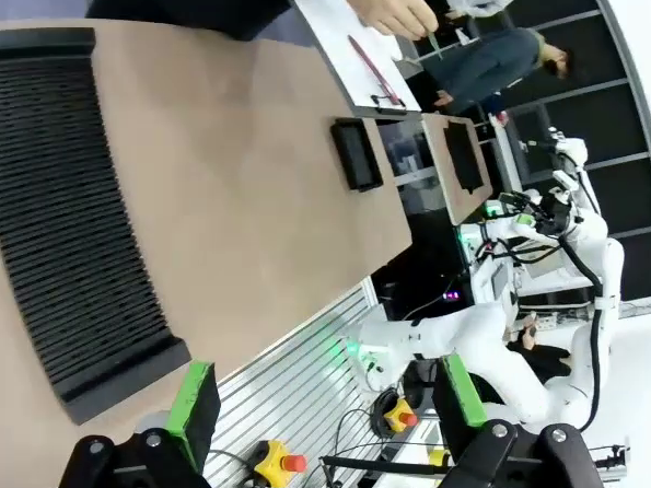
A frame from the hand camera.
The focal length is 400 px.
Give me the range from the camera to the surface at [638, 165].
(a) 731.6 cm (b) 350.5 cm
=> b
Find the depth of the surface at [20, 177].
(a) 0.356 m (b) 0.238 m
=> a
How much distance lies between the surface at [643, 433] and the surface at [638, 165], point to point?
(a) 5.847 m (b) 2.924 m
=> b
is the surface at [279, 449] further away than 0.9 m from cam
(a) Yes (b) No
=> b
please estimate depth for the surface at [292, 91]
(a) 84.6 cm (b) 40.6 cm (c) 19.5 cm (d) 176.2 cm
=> a
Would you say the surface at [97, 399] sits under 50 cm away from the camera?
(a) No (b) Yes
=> b
